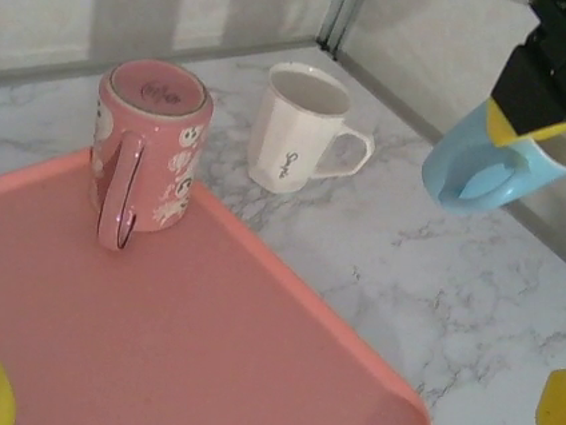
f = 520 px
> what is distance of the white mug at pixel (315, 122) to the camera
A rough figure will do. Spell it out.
eighteen inches
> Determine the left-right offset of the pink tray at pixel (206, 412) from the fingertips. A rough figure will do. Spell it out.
two inches to the left
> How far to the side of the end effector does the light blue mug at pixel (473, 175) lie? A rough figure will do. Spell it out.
six inches to the right
